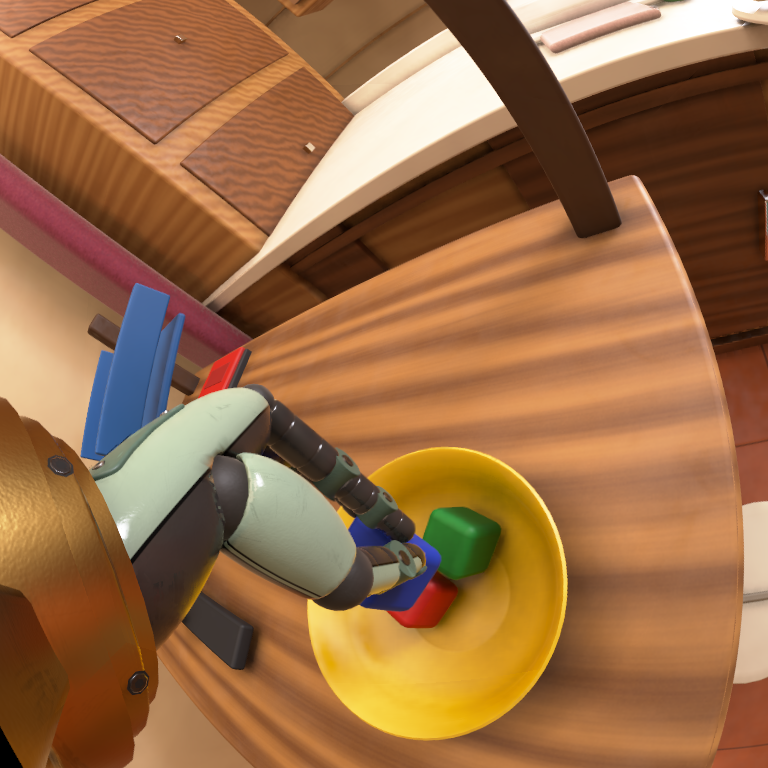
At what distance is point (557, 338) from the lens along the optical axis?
10.30 inches

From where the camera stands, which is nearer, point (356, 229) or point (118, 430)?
point (118, 430)

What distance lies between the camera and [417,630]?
0.209 metres

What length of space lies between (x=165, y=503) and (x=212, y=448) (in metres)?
0.020

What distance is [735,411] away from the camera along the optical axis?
2.310 feet

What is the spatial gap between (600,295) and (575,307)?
22 millimetres

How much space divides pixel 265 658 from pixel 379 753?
0.153m

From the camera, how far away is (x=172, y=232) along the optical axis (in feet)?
2.705

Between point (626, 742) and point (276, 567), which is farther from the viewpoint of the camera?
point (626, 742)

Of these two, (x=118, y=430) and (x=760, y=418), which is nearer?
(x=118, y=430)

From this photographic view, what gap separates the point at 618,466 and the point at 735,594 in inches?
4.07

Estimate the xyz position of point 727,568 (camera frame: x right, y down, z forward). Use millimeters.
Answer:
(169, 91, 118)

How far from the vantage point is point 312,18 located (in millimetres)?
1488

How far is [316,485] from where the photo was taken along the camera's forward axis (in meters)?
0.129

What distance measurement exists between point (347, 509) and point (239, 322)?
1101mm

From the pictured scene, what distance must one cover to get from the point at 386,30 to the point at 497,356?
2.341m

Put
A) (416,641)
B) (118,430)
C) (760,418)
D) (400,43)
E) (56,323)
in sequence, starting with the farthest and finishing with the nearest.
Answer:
(400,43) > (56,323) > (760,418) > (118,430) > (416,641)

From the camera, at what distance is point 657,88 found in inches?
13.81

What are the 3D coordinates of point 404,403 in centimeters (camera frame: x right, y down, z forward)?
(1.8, 1.7, 33.7)

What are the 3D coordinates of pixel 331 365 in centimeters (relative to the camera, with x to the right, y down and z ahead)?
(-6.3, -2.2, 45.4)

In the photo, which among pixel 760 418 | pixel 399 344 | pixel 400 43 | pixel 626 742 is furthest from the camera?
pixel 400 43

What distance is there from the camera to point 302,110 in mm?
1038

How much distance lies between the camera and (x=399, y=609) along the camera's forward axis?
144 millimetres
